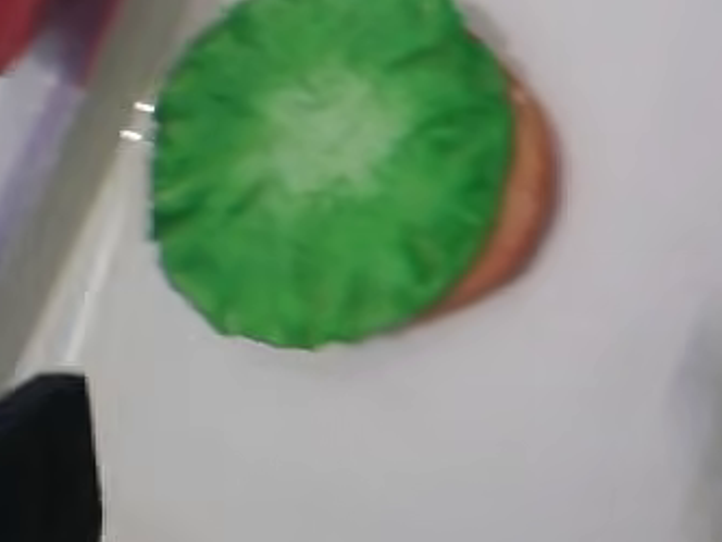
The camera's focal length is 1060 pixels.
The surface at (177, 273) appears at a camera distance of 338 millimeters.
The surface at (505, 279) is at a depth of 314 millimeters.
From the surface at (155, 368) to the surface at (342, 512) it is 82 millimeters.
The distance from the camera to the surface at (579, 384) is 317 millimeters.
